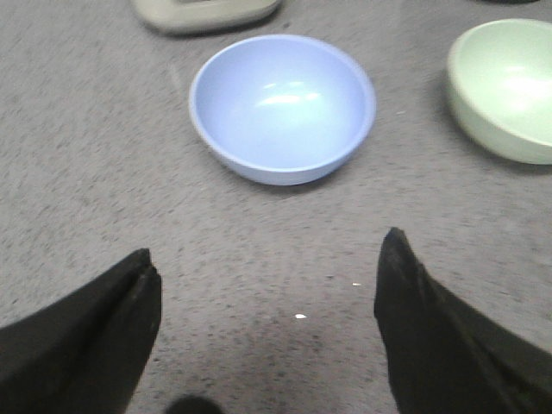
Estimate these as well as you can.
spatial distance the surface at (479, 274) to the surface at (191, 400) - 20.8cm
depth reading for the surface at (479, 274) - 29.8cm
greater camera distance (the surface at (191, 400), the surface at (316, 112)) - The surface at (316, 112)
